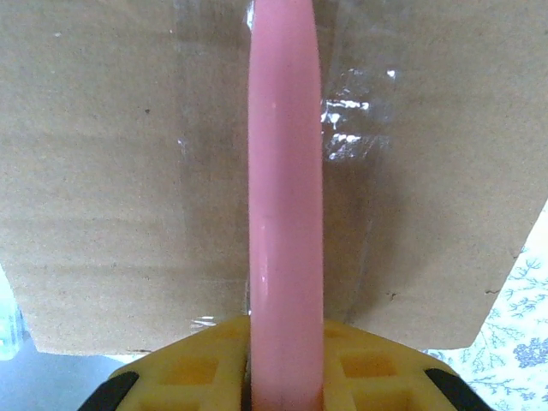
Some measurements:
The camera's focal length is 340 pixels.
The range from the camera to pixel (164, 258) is 9 cm.
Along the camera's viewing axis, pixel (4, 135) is 8 cm out.
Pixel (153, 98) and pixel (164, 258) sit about 4 cm from each other.
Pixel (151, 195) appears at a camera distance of 9 cm.
